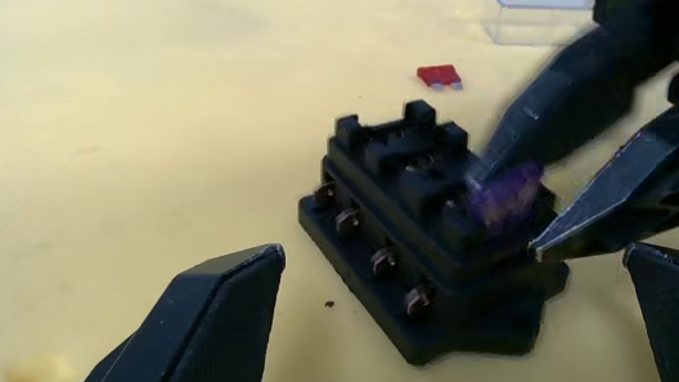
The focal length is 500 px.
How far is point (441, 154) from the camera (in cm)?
14.2
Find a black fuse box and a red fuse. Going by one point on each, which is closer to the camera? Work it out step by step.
Black fuse box: at (444, 286), depth ≈ 11.6 cm
Red fuse: at (439, 76), depth ≈ 24.9 cm
Compare the depths: 11.6 < 24.9
Closer: black fuse box
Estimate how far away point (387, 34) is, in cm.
30.2
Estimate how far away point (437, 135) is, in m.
0.147
